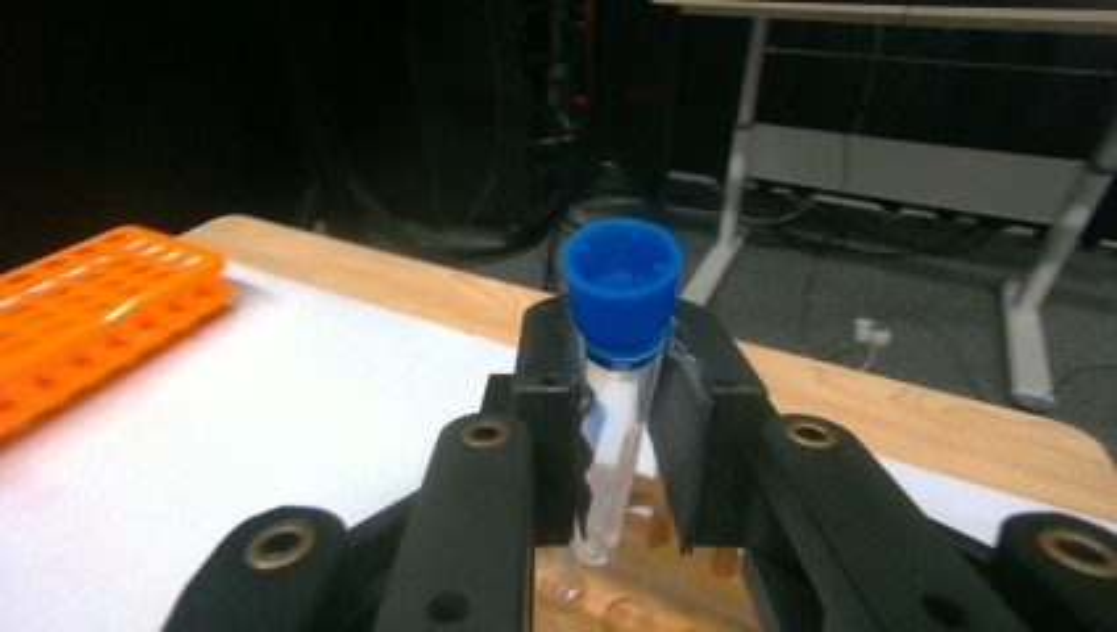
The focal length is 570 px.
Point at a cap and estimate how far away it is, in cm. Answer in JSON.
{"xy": [615, 251], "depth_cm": 7.5}
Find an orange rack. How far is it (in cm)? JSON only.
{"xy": [104, 298], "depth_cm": 38.5}
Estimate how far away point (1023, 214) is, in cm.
135.6
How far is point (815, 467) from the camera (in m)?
0.06
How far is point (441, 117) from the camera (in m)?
1.47
